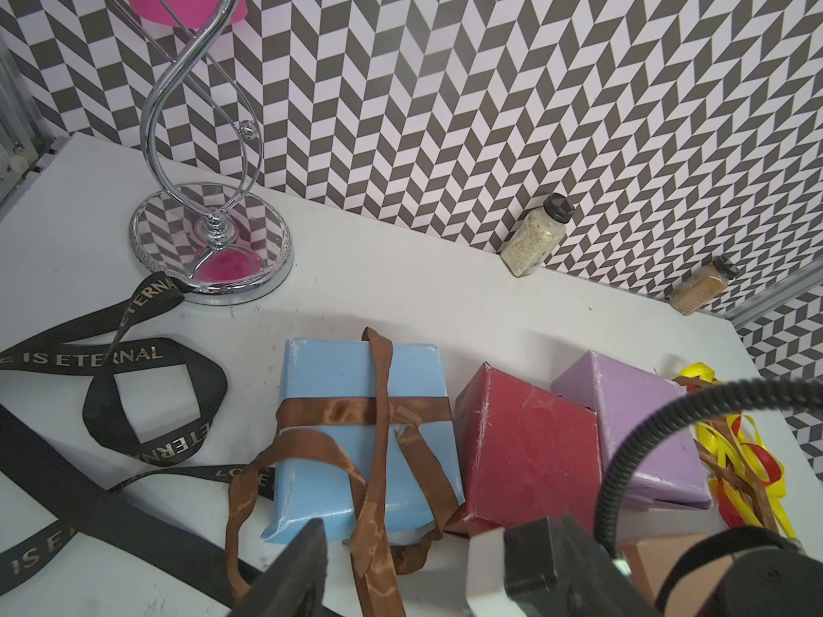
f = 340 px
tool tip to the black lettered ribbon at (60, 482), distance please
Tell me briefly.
About 297 millimeters straight-line.
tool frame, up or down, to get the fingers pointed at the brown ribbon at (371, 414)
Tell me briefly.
Move down.
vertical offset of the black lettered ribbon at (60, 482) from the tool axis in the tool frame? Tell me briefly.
It's 117 millimeters down.
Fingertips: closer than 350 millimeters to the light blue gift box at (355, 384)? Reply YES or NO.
YES
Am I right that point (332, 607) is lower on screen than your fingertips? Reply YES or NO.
YES.
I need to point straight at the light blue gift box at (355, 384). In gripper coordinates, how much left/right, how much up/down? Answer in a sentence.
Move the gripper 46 millimeters to the left and 83 millimeters down.
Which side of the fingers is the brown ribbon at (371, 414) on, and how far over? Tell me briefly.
About 33 millimeters to the left, I think.
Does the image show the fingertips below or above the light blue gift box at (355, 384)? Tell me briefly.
The fingertips appear below the light blue gift box at (355, 384) in the image.
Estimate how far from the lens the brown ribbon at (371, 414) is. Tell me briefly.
I'd estimate 276 millimeters.
